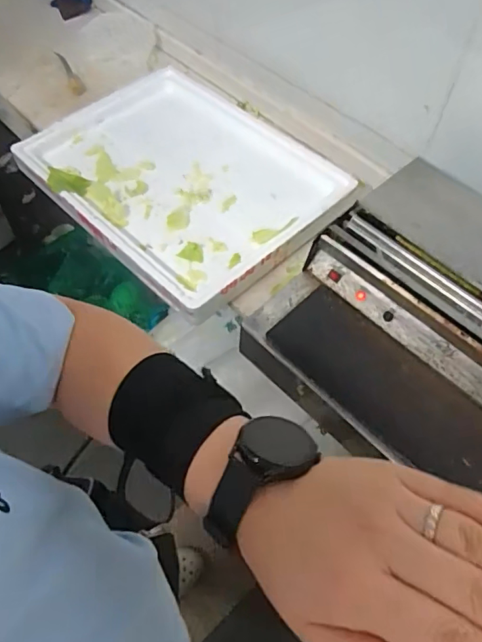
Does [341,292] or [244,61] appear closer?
[341,292]

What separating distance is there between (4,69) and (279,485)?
1.443 metres

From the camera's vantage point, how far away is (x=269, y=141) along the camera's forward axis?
106.9 cm

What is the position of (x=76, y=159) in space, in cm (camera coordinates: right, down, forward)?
(-35.7, -35.1, 108.4)

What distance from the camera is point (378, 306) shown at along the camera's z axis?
0.748m

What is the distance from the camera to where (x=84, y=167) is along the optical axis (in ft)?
3.513

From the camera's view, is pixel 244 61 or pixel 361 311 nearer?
pixel 361 311

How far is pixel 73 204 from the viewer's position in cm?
95.2

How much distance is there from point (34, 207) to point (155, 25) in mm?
1072

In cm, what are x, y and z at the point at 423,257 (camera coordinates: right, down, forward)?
(27.4, -9.6, 75.3)

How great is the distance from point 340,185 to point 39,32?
1.041 metres

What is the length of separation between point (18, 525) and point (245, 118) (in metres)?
1.044

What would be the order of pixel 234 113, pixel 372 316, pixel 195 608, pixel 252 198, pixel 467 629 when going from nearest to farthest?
1. pixel 467 629
2. pixel 372 316
3. pixel 252 198
4. pixel 234 113
5. pixel 195 608

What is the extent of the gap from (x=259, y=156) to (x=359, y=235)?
1.221 ft

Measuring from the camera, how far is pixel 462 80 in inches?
33.76

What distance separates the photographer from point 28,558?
26.5 cm

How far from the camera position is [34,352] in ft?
1.087

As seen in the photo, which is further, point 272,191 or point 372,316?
point 272,191

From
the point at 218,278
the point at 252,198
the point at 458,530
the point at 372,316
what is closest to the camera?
the point at 458,530

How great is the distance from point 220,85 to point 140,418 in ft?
3.544

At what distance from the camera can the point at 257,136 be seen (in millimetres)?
1082

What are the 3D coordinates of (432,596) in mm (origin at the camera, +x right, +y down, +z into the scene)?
(77, 111, 202)

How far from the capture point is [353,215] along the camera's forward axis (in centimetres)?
79.4
